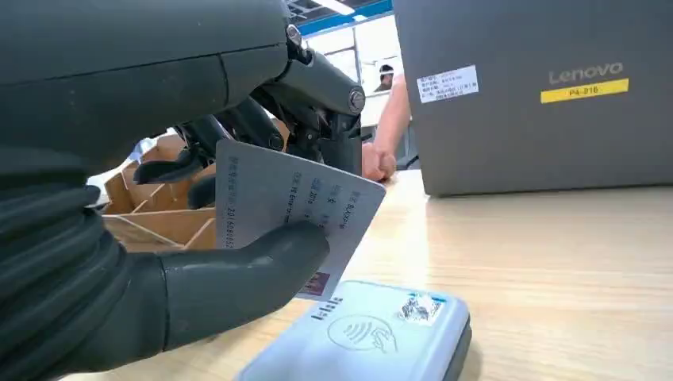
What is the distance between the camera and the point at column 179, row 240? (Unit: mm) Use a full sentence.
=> As far as I can tell, the point at column 179, row 240 is 276 millimeters from the camera.
